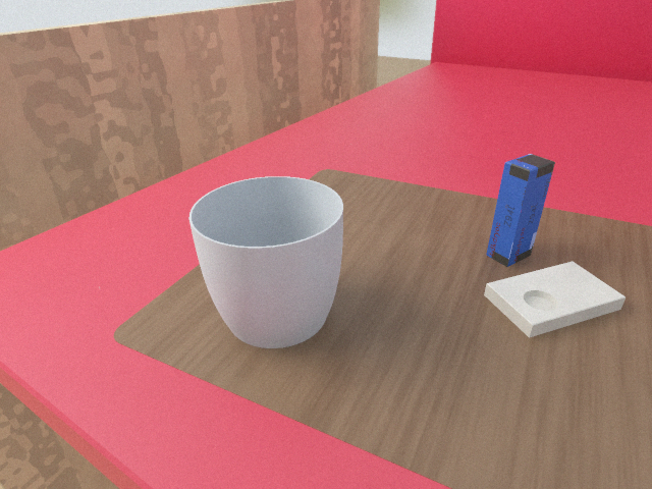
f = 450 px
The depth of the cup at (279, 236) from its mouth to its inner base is 0.069 m.
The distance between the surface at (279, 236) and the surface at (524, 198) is 0.157 m.
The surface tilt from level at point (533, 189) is 90 degrees.
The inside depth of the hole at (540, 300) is 0.005 m.
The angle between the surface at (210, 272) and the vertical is 4 degrees.
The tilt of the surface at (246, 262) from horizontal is 90 degrees.
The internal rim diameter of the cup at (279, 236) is 0.078 m.
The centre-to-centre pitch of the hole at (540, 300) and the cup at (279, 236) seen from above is 0.157 m.
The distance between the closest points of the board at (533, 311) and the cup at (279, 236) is 0.095 m.
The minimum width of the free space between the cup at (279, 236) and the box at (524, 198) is 0.116 m.
